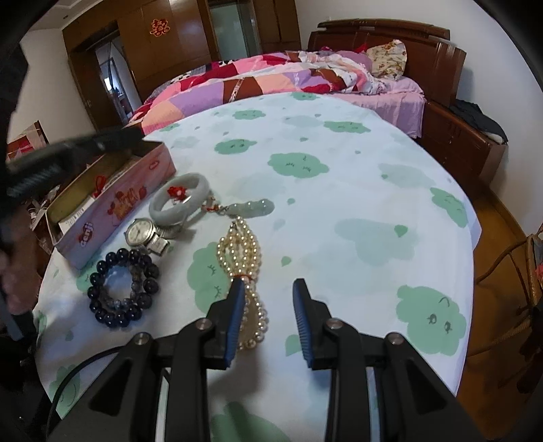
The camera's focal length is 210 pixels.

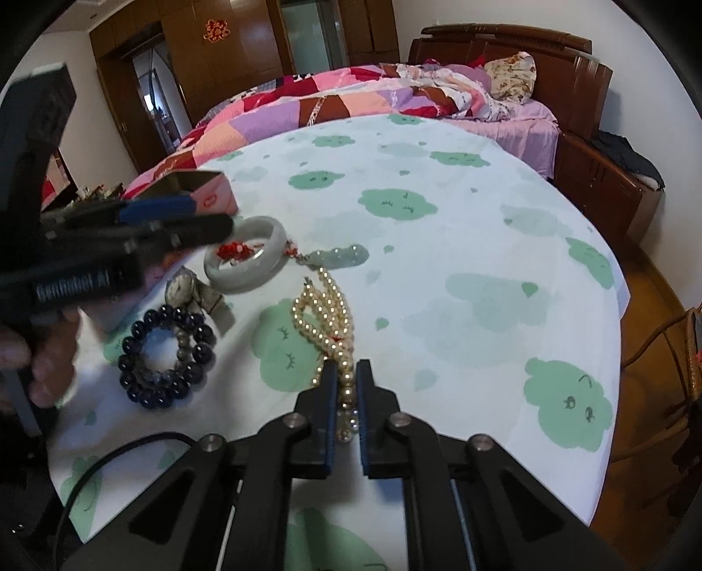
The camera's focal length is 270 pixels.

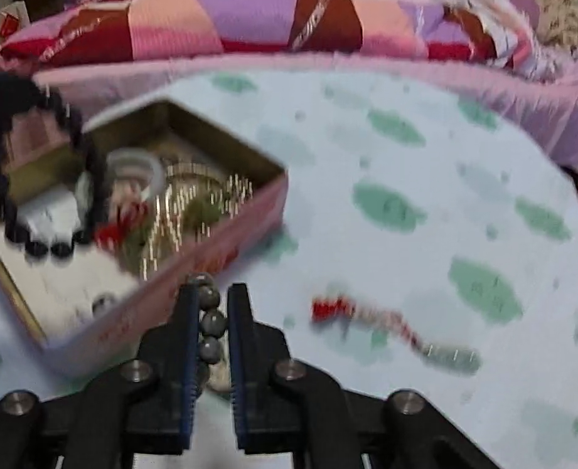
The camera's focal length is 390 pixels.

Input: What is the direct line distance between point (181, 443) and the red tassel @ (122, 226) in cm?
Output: 19.5 cm
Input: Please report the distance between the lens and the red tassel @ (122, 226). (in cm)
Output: 23.5 cm
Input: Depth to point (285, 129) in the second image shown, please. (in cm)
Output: 76.4 cm
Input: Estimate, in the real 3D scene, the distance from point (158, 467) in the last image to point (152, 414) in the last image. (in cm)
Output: 13.4 cm
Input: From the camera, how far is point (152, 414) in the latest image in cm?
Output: 7.0 cm
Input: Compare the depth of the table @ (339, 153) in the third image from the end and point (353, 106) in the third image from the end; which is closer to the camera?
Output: The table @ (339, 153) in the third image from the end
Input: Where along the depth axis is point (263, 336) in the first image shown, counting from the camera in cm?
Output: 11.5 cm
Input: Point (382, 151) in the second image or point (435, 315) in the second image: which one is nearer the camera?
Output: Point (435, 315) in the second image
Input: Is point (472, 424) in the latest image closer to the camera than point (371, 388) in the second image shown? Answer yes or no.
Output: No
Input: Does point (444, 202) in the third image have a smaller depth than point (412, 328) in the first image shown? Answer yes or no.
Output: No
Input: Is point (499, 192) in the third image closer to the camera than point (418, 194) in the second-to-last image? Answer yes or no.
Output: No
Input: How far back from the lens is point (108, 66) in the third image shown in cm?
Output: 74.5 cm
